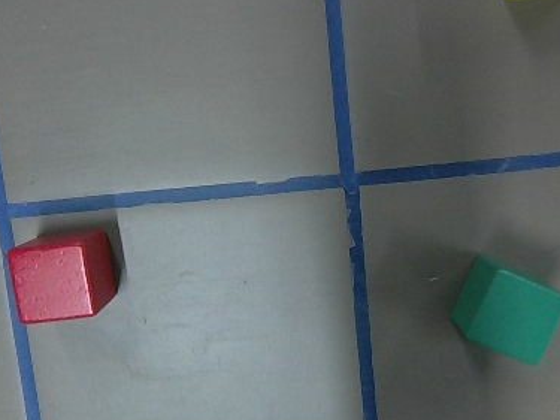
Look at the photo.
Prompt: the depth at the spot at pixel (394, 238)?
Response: About 44.8 cm

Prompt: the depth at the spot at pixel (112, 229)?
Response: About 45.0 cm

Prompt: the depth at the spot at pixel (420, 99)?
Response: About 43.2 cm

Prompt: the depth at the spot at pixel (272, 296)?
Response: About 45.7 cm

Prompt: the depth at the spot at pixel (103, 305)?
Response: About 42.5 cm

